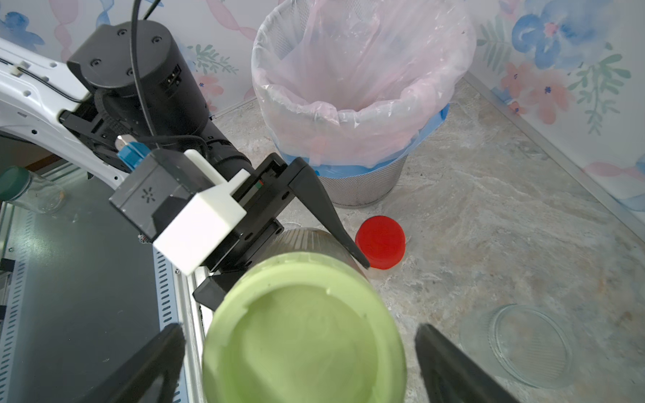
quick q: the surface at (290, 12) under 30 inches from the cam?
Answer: yes
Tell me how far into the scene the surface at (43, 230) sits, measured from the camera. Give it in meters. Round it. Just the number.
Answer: 0.58
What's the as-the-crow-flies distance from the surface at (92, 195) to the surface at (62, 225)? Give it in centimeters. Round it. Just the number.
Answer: 10
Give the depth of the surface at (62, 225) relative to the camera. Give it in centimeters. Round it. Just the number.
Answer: 58
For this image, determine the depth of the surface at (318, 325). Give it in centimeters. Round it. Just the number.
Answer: 9
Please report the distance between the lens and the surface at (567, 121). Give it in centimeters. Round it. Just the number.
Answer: 51
